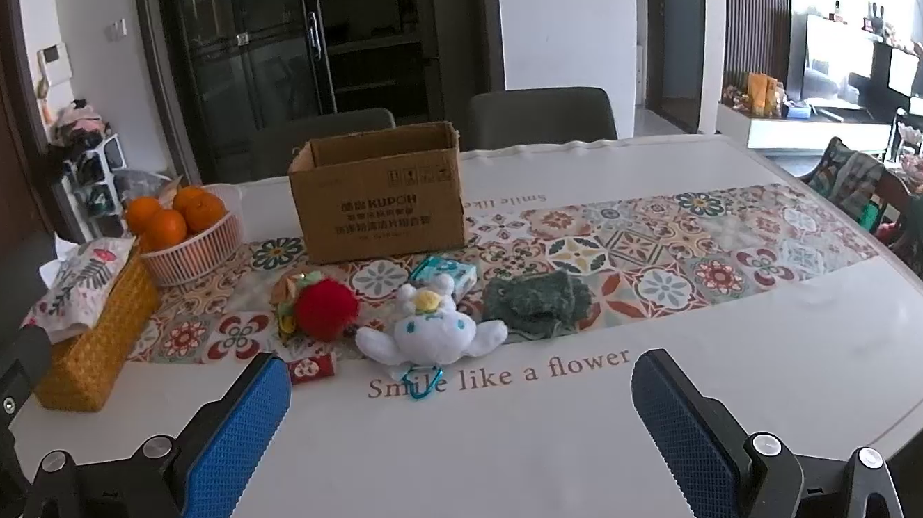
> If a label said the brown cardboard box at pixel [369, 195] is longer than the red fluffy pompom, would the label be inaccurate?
No
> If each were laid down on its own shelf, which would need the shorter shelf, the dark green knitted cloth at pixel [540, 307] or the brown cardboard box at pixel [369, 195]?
The dark green knitted cloth
